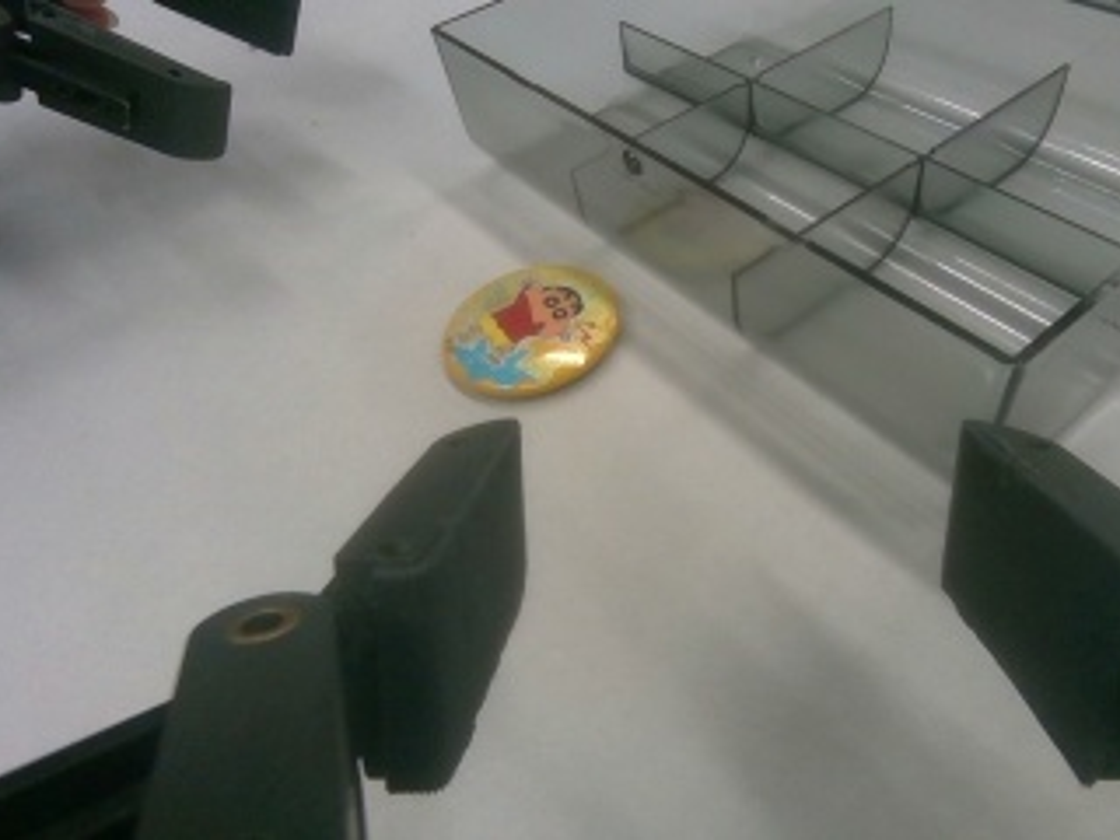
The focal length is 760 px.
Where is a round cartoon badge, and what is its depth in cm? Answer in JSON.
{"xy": [533, 327], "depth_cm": 18.1}
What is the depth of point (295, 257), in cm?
22.1
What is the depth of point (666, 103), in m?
0.25
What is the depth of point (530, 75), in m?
0.23
